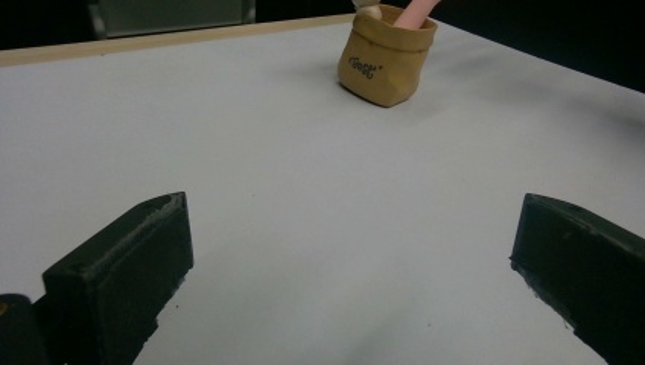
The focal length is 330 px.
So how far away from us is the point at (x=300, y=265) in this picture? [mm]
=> Approx. 179 millimetres.
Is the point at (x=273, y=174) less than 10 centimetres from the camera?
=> Nope.
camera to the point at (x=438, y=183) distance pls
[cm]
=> Approx. 25.6 centimetres.
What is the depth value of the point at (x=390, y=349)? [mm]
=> Approx. 152 millimetres.
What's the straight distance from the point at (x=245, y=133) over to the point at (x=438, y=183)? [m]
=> Approx. 0.157 metres.
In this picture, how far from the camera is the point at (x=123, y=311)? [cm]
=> Approx. 6.1 centimetres.
